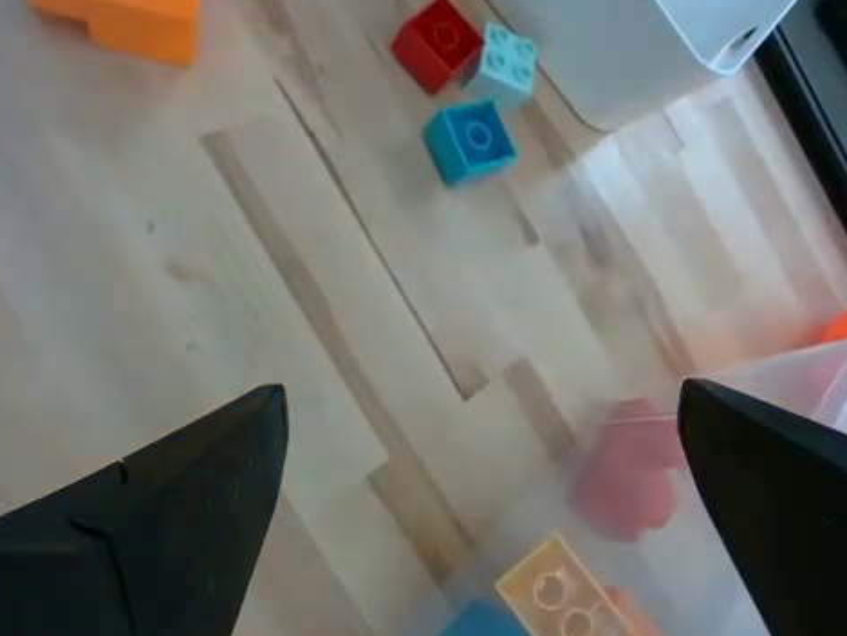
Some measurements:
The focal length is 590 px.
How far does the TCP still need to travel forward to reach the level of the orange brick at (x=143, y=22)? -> Roughly 0.145m ahead of the tips.
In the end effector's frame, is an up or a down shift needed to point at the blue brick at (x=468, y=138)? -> It's up.
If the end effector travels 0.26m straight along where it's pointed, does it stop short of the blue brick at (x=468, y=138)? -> nope
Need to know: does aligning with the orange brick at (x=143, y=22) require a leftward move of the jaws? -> yep
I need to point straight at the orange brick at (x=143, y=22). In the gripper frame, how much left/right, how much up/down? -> Go 0.123m left and 0.081m up.
